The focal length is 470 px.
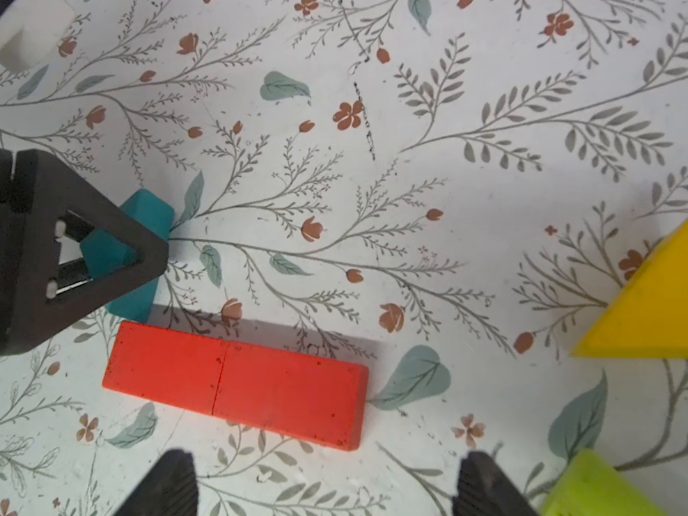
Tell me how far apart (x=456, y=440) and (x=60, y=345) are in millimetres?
207

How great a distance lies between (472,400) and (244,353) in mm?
95

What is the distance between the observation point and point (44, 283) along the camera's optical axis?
0.155m

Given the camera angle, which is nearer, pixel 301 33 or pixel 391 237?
pixel 391 237

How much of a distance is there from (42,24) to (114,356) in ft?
0.455

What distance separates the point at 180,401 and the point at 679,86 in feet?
0.818

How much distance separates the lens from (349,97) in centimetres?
24.4

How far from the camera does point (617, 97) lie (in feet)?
0.678

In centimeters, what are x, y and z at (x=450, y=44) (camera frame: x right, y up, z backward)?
(5.5, 10.4, -23.7)

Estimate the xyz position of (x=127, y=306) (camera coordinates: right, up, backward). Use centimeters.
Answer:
(-10.5, -2.1, -22.3)

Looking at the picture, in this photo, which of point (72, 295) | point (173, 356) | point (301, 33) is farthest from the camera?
point (301, 33)

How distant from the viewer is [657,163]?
0.639 feet

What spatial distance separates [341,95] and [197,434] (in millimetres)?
172

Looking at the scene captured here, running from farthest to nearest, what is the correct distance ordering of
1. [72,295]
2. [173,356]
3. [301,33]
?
[301,33]
[173,356]
[72,295]

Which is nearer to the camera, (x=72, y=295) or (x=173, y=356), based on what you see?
(x=72, y=295)

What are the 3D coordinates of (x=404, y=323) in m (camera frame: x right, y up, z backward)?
(0.025, -0.025, -0.205)

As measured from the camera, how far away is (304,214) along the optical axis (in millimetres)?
233

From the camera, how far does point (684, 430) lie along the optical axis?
0.559ft

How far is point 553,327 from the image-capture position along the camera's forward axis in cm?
18.9

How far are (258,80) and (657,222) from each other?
207 millimetres

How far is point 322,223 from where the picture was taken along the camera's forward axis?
0.228 metres

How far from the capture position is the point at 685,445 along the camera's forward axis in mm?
169

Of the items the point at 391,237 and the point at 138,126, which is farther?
the point at 138,126
